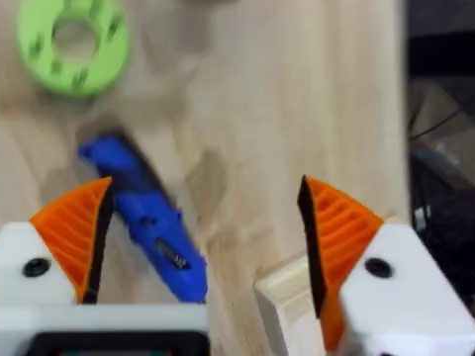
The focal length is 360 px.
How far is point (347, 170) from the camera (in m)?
0.474
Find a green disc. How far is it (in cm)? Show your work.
Position in the image: (73, 78)
Edge pixels: (19, 48), (128, 48)
Size in pixels = 128 - 19 = 109 px
Actual size ≈ 8.5 cm
Depth = focal length * actual size / size in pixels = 360 * 8.5 / 109 = 28.1 cm
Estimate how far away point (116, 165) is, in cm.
31.8
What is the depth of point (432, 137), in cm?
161.8
